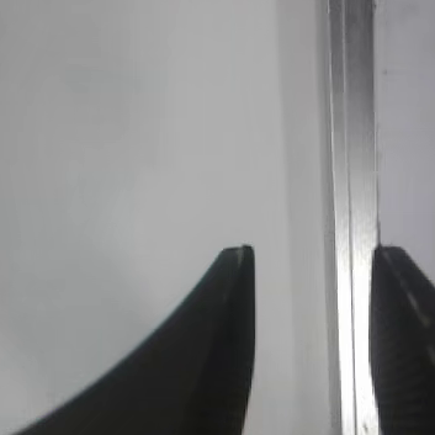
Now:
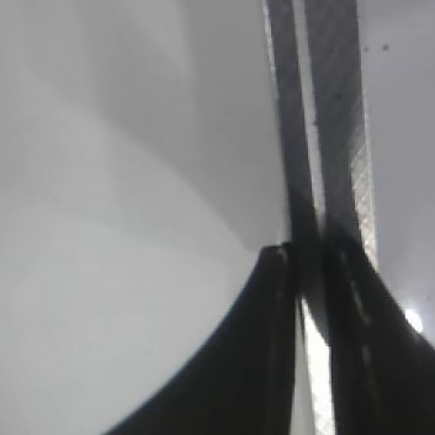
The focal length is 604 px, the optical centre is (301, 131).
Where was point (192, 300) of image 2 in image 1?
out of view
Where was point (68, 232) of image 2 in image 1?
out of view
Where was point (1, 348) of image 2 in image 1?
[140, 19]
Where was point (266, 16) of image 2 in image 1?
out of view
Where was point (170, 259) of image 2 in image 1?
out of view
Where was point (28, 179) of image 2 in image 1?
out of view
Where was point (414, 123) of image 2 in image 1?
out of view
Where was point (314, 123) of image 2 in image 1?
out of view
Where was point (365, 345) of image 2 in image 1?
on the gripper
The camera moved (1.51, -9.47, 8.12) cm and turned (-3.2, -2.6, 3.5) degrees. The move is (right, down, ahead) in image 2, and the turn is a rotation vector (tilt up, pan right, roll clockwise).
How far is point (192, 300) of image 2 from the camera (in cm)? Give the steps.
In image 1: out of view, so can't triangulate
Depth ≈ 13.0 cm
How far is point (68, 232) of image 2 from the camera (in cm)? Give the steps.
In image 1: out of view, so can't triangulate
Depth ≈ 12.3 cm
